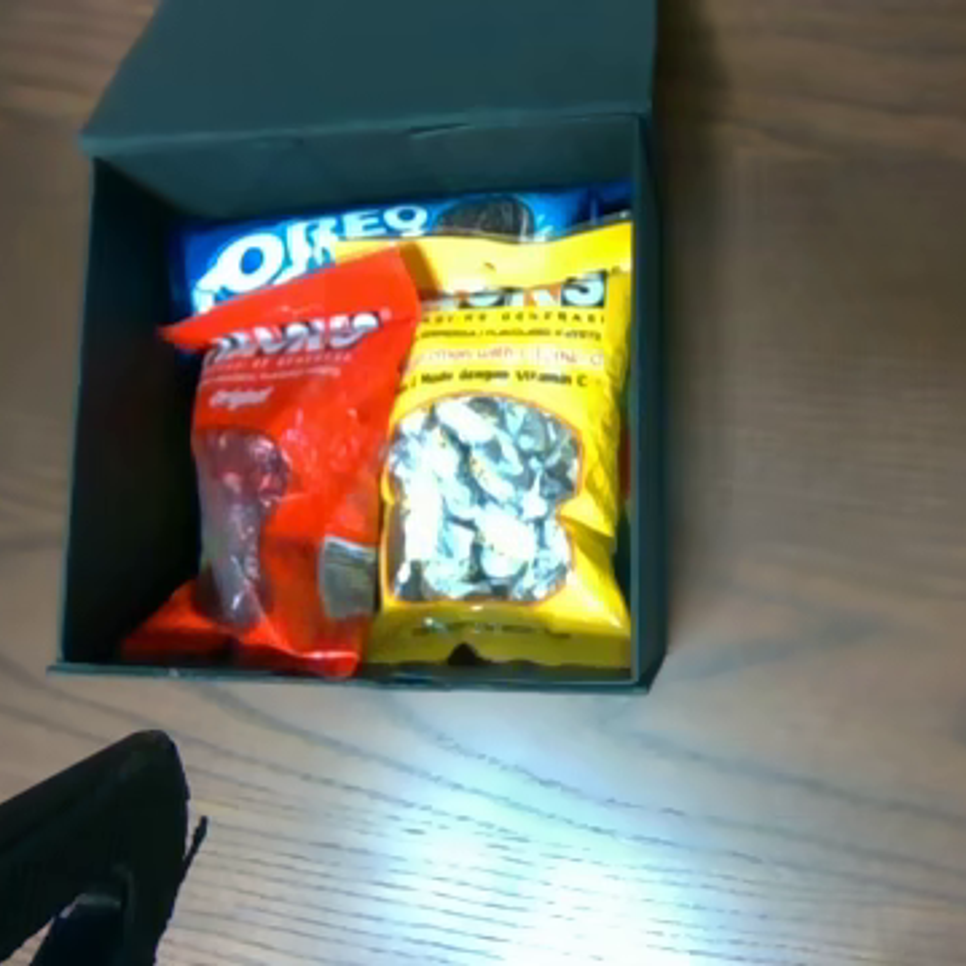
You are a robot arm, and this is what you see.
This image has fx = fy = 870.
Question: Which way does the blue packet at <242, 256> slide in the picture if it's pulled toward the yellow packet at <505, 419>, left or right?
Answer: right

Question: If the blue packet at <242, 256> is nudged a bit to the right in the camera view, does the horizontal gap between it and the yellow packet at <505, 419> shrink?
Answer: yes

